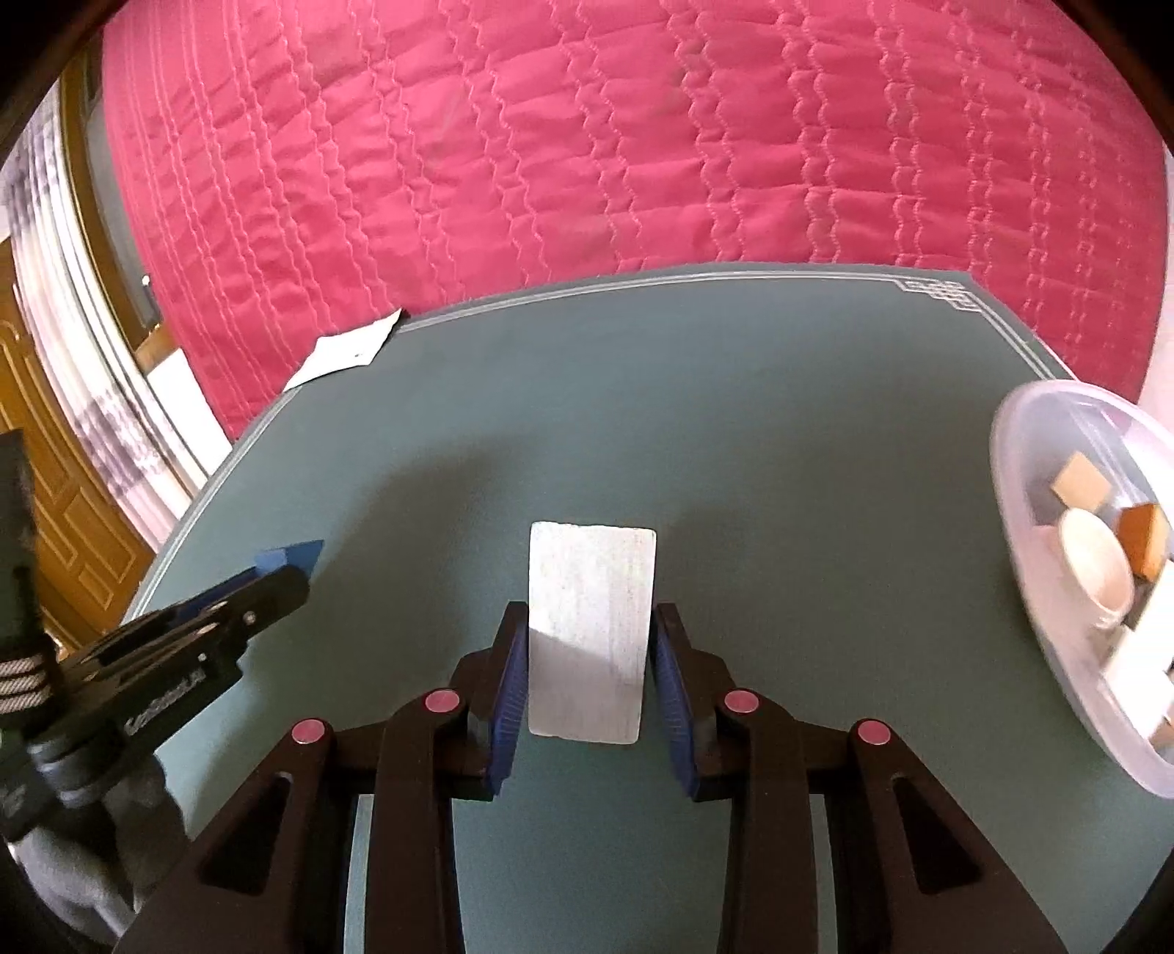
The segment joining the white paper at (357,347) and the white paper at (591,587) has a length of 18.4 in.
